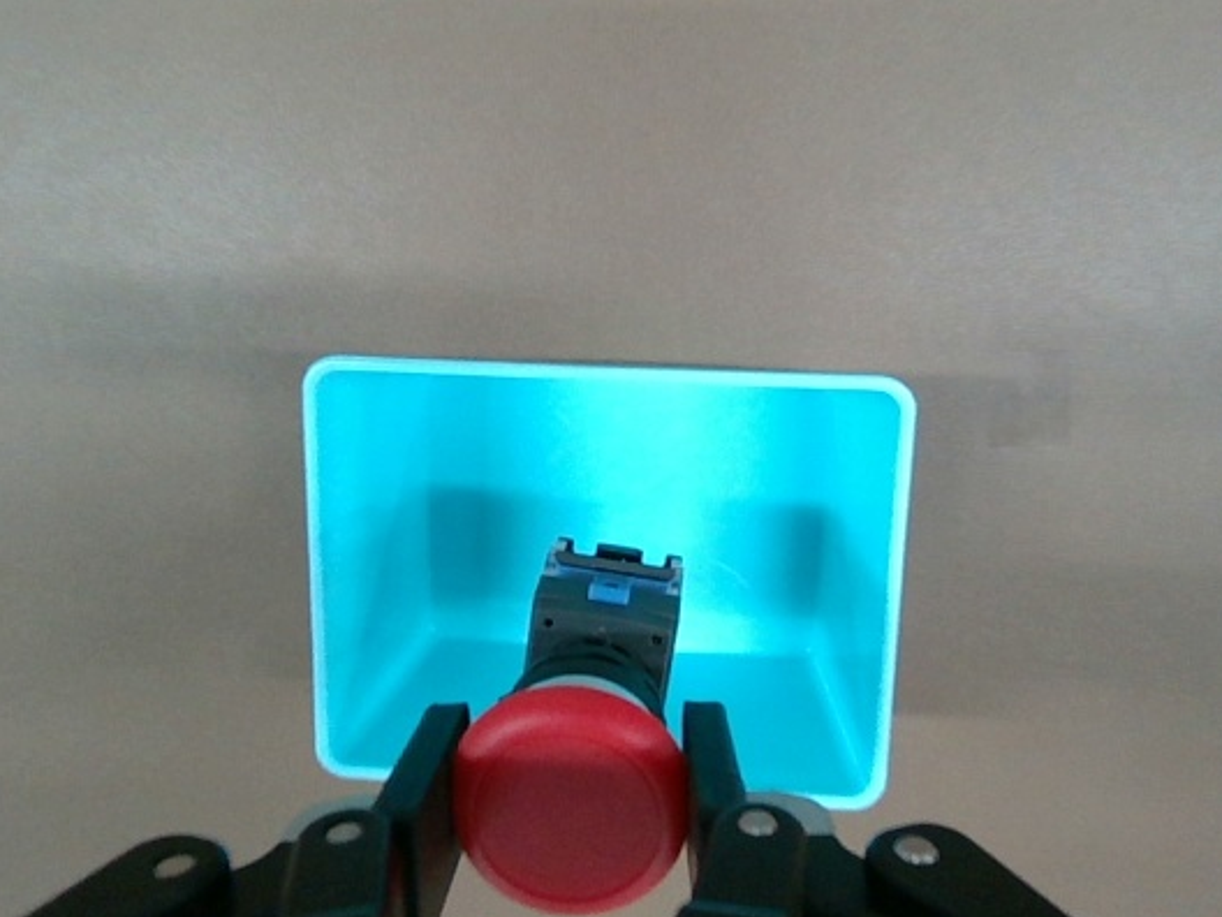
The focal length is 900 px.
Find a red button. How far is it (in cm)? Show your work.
Position in the image: (570, 781)
Opposite edges: (570, 686), (570, 913)
Apparent size = 913 - 686 = 227 px
True size ≈ 3.9 cm
Depth = focal length · true size / apparent size = 900 · 3.9 / 227 = 15.5 cm
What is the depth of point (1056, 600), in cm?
28.7
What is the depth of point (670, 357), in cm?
28.2
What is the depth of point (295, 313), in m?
0.287
